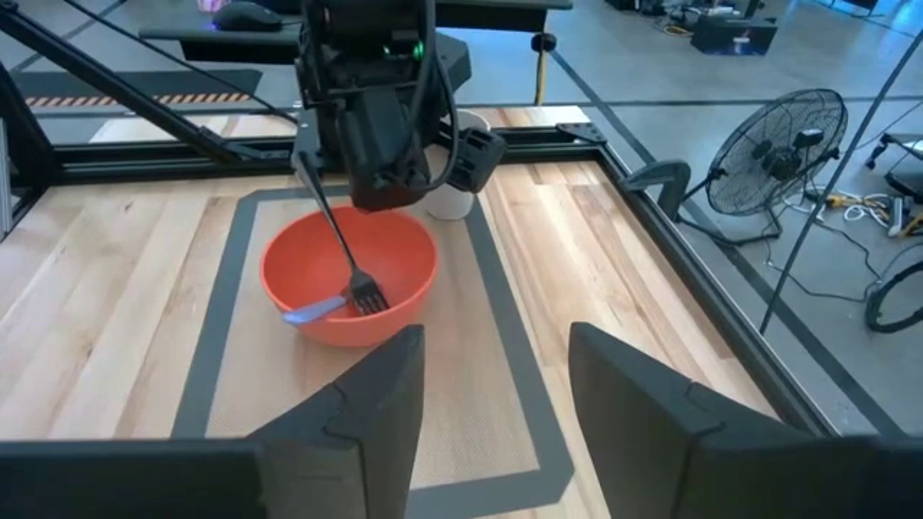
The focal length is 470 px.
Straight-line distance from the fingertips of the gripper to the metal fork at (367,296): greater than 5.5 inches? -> Yes
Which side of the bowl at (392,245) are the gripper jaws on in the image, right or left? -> Right
